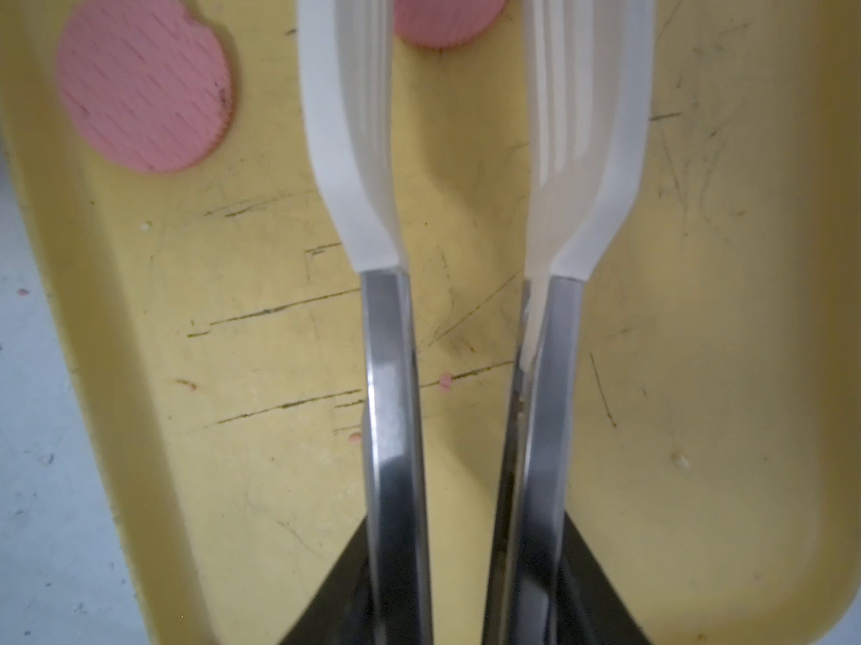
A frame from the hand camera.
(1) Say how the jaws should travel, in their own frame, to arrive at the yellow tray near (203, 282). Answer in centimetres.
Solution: 7.6cm to the left; 4.2cm up; 3.9cm forward
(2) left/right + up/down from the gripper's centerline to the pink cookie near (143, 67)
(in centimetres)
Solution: 8.6cm to the left; 9.4cm up
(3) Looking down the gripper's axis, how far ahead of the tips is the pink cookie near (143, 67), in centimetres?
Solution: 5.3cm
